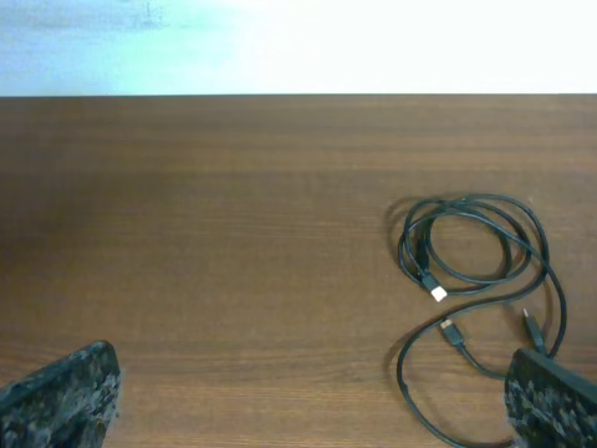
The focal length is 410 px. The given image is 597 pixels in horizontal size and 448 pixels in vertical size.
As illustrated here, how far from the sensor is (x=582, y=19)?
49.5 cm

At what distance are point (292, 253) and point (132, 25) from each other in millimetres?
373

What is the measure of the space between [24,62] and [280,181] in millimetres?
424

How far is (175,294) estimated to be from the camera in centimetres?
48.3

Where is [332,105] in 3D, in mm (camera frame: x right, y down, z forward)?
(53, -181, 615)

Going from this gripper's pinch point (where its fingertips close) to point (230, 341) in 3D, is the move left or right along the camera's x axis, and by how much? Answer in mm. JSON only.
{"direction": "left", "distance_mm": 79}

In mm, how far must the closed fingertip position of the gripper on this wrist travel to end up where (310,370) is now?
356

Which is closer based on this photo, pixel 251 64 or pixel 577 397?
pixel 577 397

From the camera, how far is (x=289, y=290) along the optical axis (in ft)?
1.56

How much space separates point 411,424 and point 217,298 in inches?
9.86

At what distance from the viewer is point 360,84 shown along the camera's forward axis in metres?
0.61

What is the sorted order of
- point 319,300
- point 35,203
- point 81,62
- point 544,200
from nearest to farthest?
point 319,300
point 544,200
point 35,203
point 81,62

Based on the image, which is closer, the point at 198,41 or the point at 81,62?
the point at 198,41

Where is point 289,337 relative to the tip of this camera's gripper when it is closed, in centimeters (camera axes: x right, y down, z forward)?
(-1.4, 9.2, 35.3)

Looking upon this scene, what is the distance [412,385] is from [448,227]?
0.20m

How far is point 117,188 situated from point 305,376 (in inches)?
14.08

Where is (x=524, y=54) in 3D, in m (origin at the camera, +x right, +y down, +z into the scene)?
(0.316, -0.238, 0.545)

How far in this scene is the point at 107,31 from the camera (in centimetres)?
55.8

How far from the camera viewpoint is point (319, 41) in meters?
0.55

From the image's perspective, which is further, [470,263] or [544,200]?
[544,200]

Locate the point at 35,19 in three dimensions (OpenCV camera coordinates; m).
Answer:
(-0.347, -0.271, 0.549)

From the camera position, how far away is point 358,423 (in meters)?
0.40

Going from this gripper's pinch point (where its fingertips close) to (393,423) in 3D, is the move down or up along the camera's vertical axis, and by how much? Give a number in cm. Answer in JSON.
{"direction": "down", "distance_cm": 16.6}

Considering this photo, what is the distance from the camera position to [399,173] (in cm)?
54.6

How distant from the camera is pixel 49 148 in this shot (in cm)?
61.0

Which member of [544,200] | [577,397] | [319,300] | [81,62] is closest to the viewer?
[577,397]

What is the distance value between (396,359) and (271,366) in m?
0.13
